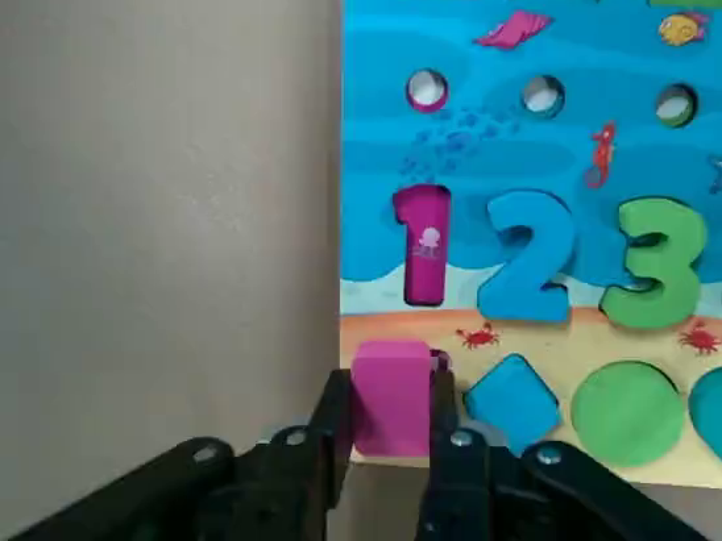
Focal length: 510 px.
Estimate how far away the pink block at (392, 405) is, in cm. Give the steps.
Real span: about 3.2 cm
Endpoints: (392, 340), (392, 457)
Span in pixels = 457 - 340 = 117 px
Distance from the camera = focal length * real span / span in pixels = 510 * 3.2 / 117 = 13.9 cm
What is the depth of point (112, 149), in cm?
16.1
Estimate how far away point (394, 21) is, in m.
0.140
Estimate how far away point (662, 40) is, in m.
0.138
